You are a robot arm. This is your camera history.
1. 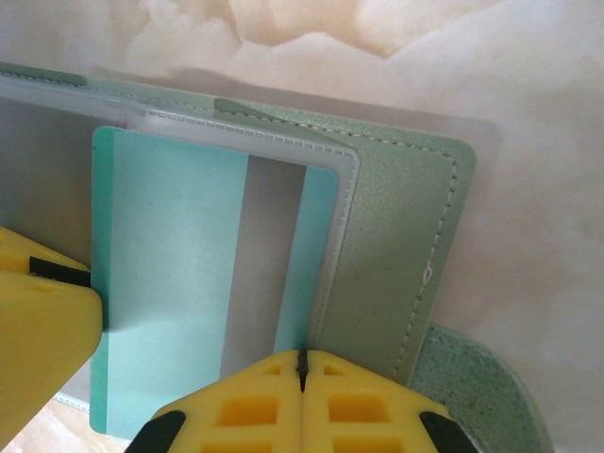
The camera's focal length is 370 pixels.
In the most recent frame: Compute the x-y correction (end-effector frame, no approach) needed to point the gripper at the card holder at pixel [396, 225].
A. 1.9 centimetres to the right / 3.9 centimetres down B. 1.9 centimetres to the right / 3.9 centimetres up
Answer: B.
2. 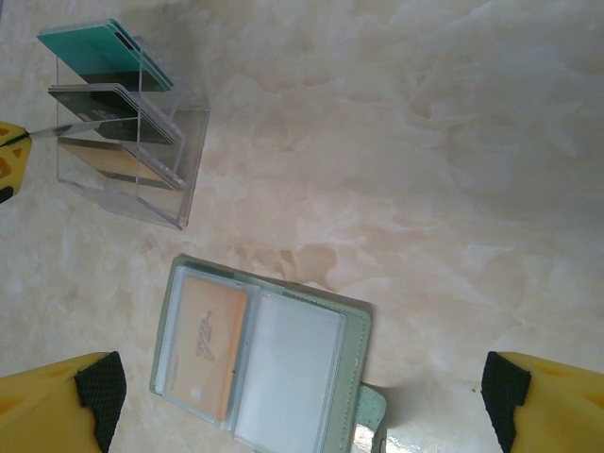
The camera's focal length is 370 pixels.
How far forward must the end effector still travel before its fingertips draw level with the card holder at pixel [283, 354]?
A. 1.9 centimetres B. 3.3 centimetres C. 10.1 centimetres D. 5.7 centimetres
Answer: C.
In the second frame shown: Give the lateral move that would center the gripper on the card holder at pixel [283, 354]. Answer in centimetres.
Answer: 1.1 centimetres to the left
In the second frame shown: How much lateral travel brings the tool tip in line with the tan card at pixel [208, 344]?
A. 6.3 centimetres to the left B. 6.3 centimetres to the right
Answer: A.
